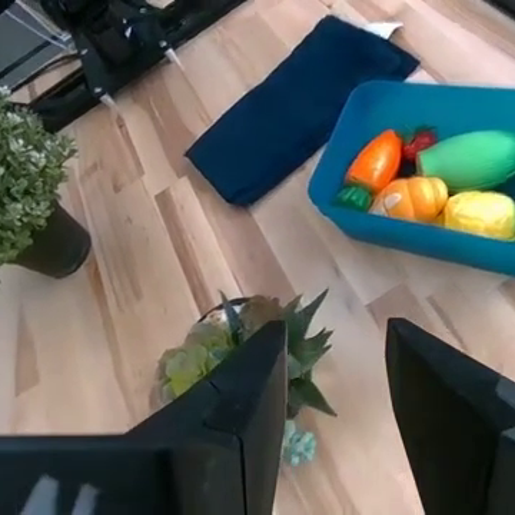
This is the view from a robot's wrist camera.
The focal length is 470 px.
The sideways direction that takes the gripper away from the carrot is left.
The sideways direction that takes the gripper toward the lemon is right.
